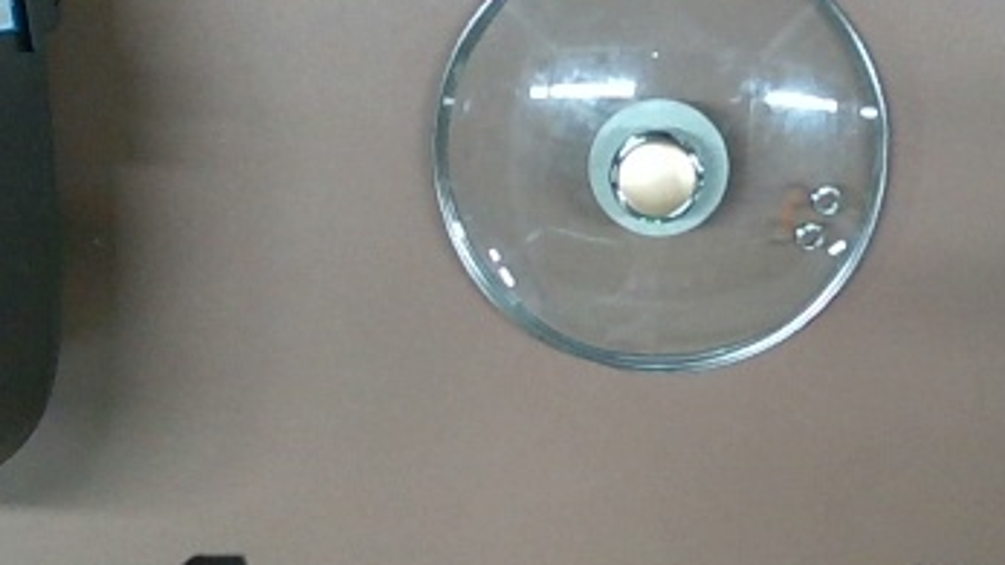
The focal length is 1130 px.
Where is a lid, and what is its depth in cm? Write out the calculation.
Location: (664, 111)
Edges: (435, 147), (887, 147)
Size in pixels = 887 − 435 = 452 px
True size ≈ 24.1 cm
Depth = focal length × true size ÷ size in pixels = 1130 × 24.1 ÷ 452 = 60.2 cm
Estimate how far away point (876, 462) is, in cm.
63.5
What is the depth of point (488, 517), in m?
0.65
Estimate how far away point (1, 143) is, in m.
0.52
